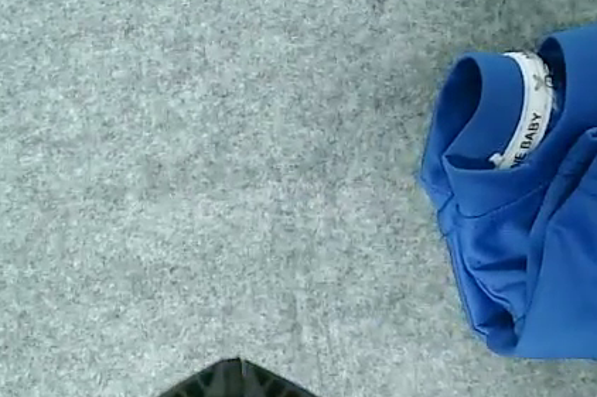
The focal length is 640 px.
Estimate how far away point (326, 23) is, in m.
0.25
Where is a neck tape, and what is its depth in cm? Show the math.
Pixel: (529, 105)
Edge pixels: (518, 163), (533, 53)
Span in pixels = √((533 − 518)² + (163 − 53)²) = 111 px
Real span ≈ 3.9 cm
Depth = focal length × real span ÷ span in pixels = 640 × 3.9 ÷ 111 = 22.5 cm
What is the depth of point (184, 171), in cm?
26.6
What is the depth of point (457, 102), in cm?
23.5
